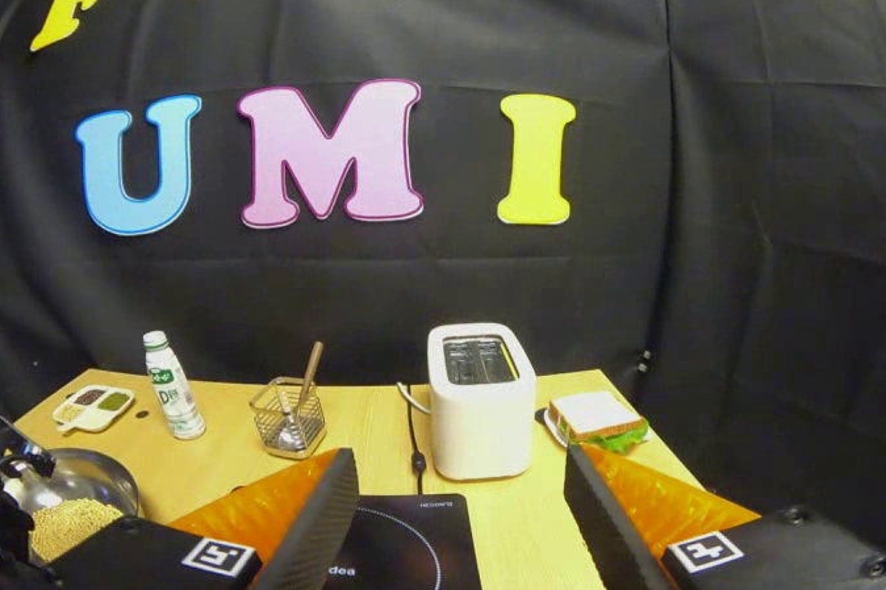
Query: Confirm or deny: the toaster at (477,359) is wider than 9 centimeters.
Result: yes
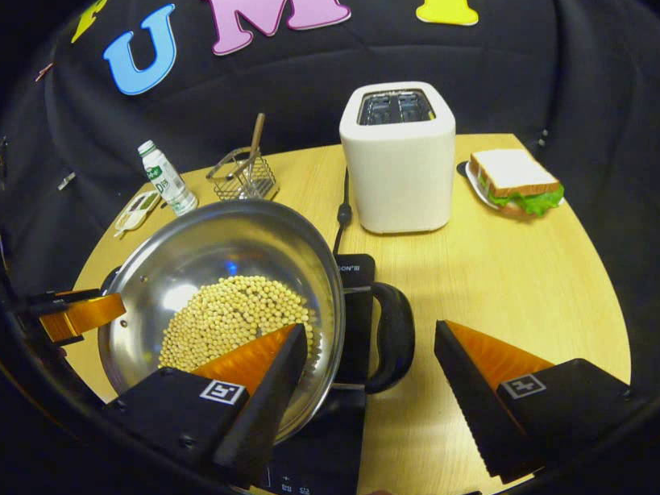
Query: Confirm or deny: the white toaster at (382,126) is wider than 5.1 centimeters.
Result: yes
